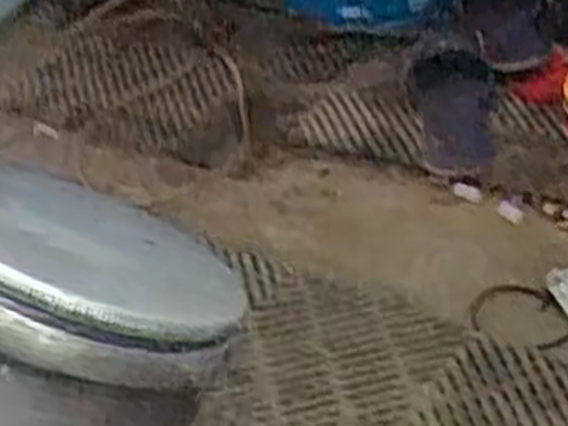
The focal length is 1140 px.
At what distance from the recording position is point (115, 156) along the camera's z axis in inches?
53.26

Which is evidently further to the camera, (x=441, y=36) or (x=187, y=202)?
(x=441, y=36)

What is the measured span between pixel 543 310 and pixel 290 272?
0.848ft

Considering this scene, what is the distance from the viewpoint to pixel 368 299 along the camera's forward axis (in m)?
1.11

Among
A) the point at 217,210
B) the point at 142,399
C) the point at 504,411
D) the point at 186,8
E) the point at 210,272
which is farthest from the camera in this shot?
the point at 186,8

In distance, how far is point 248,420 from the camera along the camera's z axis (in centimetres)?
100.0

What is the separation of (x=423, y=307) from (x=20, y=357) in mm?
914

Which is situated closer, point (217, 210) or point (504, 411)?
point (504, 411)

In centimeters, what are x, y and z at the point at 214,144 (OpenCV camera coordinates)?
(-8.3, -8.3, 138.5)

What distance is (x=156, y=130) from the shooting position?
1.38 m

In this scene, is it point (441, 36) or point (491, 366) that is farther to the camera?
point (441, 36)

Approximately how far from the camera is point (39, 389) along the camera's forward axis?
226 mm

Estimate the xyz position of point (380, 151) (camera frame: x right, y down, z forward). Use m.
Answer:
(0.117, -0.074, 1.376)

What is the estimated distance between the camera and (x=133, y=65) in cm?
142.8

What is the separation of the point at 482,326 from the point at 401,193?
221mm

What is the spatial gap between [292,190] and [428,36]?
29.3cm

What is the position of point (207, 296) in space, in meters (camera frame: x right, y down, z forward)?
(-0.079, 0.087, 1.181)

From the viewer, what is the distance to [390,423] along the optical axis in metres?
0.98

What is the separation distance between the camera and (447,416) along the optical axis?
98.7cm

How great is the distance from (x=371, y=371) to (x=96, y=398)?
0.82 metres

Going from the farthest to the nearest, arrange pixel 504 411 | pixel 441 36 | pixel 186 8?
pixel 186 8, pixel 441 36, pixel 504 411

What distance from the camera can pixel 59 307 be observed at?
22.1 cm

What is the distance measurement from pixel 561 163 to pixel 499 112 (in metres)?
0.17
